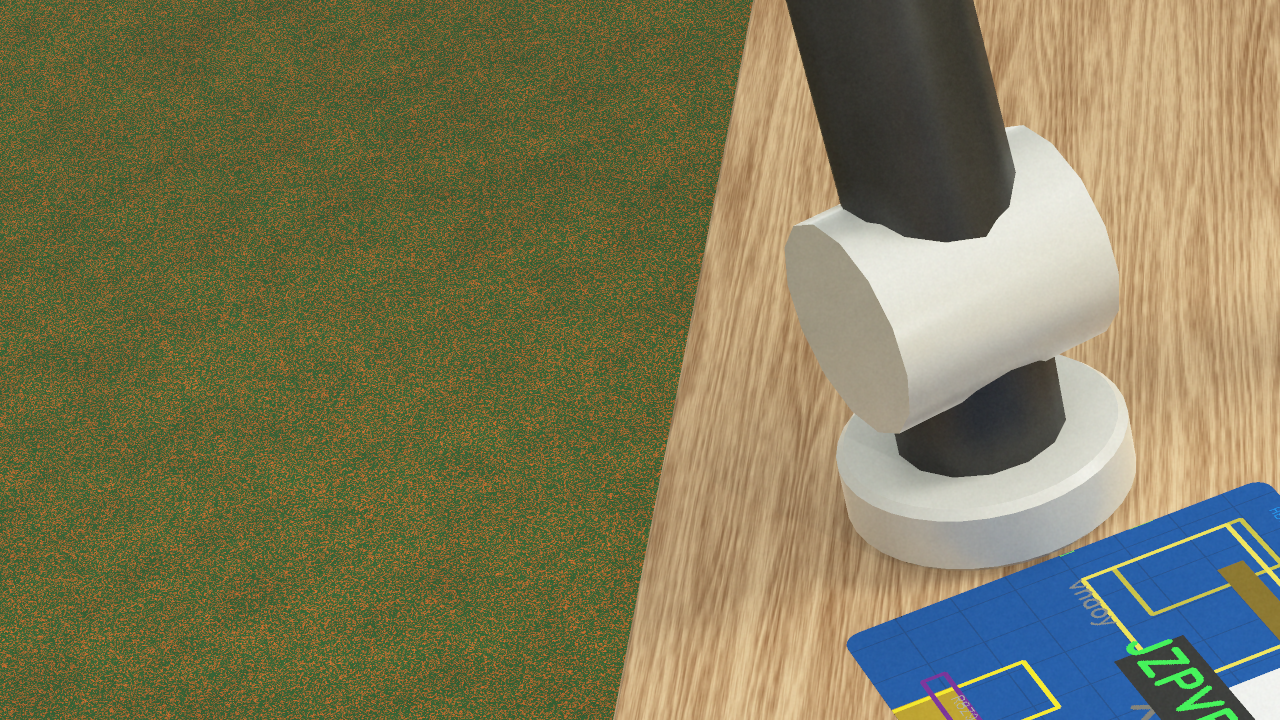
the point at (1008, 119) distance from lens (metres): 2.20
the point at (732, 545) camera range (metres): 1.92
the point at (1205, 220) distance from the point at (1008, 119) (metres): 0.17
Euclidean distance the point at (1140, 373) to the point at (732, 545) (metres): 0.22
